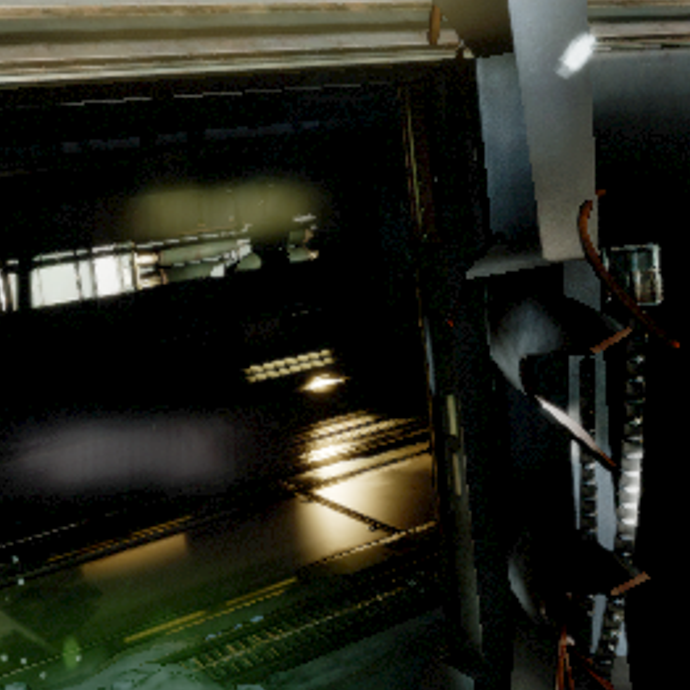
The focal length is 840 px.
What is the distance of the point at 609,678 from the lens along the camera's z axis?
2.47 meters

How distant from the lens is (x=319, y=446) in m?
9.52

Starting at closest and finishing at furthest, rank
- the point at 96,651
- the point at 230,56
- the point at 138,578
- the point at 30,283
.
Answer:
1. the point at 230,56
2. the point at 96,651
3. the point at 138,578
4. the point at 30,283

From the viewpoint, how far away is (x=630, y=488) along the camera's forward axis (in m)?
2.41

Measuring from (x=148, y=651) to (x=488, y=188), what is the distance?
3853 millimetres

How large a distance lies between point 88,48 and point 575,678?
7.45 feet

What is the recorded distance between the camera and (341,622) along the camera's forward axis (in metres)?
5.67

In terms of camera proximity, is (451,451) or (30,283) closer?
(451,451)

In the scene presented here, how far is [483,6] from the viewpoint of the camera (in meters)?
2.06

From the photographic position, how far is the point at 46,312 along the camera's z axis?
10.2 meters

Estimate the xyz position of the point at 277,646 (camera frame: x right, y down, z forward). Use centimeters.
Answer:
(-46, 188, 535)

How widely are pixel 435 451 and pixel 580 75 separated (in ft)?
6.06

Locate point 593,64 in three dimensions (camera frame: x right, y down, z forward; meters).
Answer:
(0.88, -1.05, 3.33)

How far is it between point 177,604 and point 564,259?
15.1ft

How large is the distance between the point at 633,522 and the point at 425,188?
1363mm

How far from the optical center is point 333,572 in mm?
6299

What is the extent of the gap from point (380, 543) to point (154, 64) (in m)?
5.00

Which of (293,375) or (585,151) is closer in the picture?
(585,151)

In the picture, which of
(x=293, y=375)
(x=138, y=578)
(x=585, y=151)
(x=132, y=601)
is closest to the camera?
(x=585, y=151)

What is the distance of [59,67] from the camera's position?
7.44 feet

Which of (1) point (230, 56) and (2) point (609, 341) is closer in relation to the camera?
(2) point (609, 341)

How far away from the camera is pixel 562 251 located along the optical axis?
224 centimetres

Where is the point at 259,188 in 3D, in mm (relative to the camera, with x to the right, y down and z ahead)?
(-1310, -2291, 12166)
